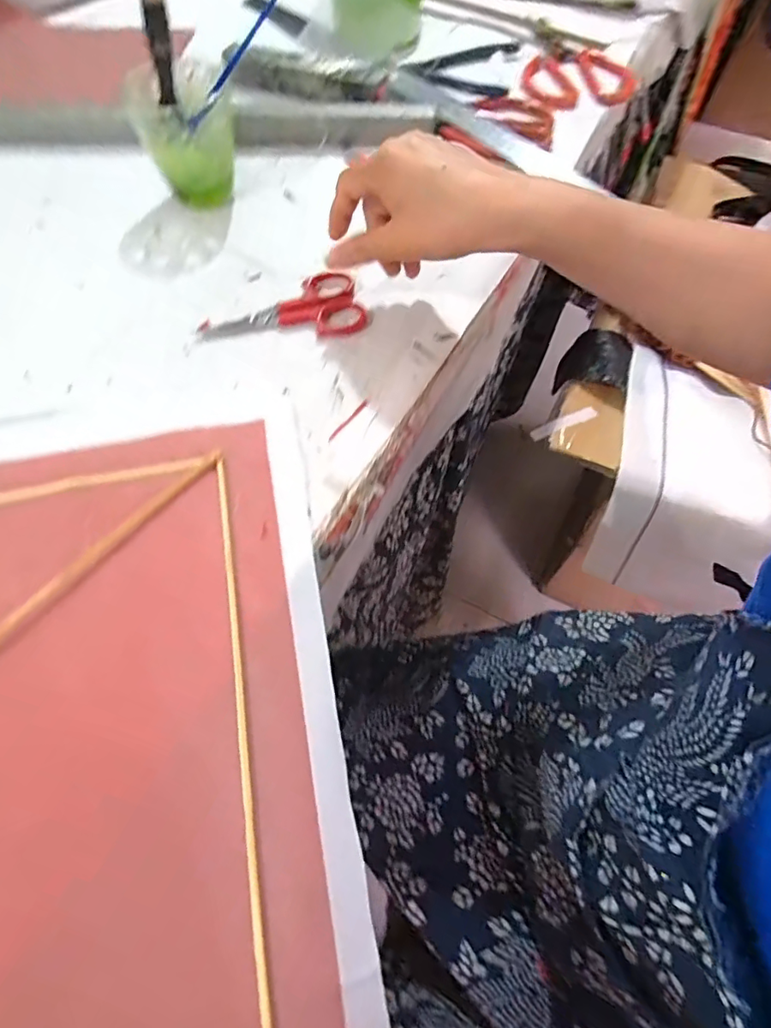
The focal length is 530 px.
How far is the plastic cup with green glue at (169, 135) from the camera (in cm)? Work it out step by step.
Endpoints: (188, 61), (189, 207)
True size: about 12.3 cm
Apparent size = sqrt((189 - 188)^2 + (207 - 61)^2) = 146 px
Distance from the camera = focal length * true size / apparent size = 530 * 12.3 / 146 = 44.7 cm
